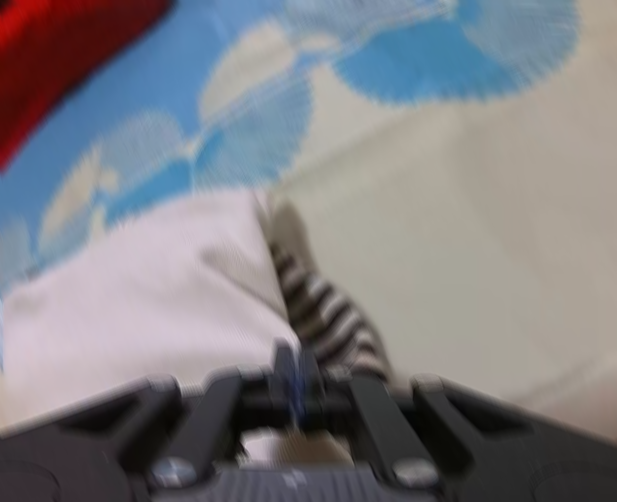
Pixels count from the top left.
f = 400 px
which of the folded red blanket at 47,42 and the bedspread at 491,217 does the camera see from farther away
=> folded red blanket
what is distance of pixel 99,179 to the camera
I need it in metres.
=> 0.491
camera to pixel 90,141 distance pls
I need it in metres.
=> 0.562
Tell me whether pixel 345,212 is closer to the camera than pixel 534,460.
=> No
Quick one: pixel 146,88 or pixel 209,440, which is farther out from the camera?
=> pixel 146,88
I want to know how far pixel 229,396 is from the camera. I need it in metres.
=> 0.084
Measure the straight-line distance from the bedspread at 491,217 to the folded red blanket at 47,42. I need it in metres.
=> 0.804
